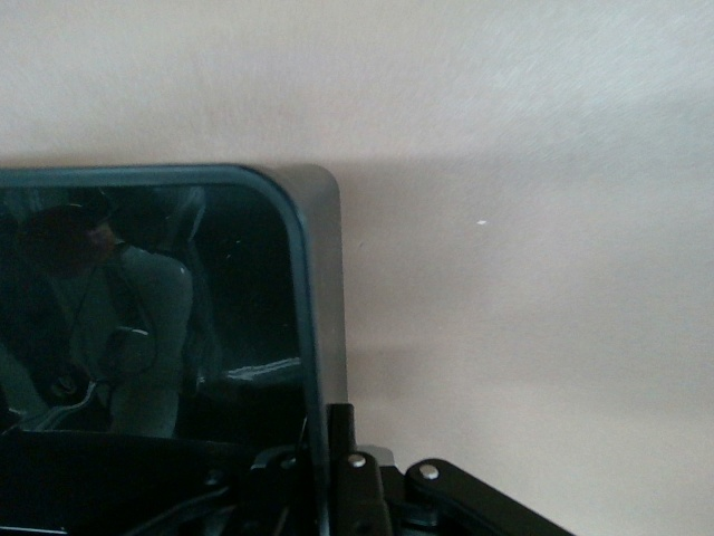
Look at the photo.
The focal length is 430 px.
Operator: Let me check the distance from the spot at pixel column 587, row 350 to the spot at pixel column 621, row 382.
1: 0.046 m
2: 0.024 m
3: 0.089 m
4: 0.170 m
Robot: 2
Operator: Estimate how far from the lens the spot at pixel column 23, row 61 is.
1: 0.191 m
2: 0.393 m
3: 0.092 m
Robot: 1
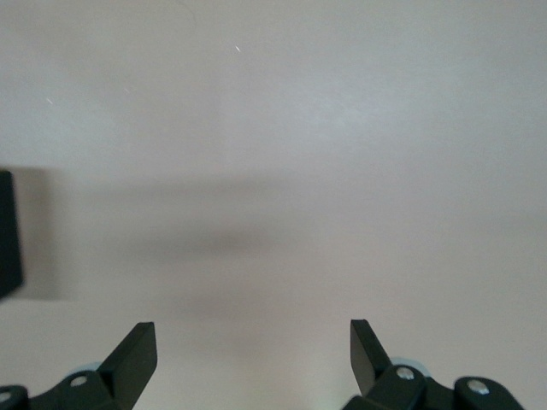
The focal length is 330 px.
Operator: Let me check the distance from the spot at pixel column 306, row 326 to the spot at pixel column 32, row 282.
1: 0.522 m
2: 1.080 m
Robot: 1
Operator: Estimate how far from the lens the spot at pixel column 402, row 250 is.
1: 1.109 m
2: 0.579 m
Robot: 2
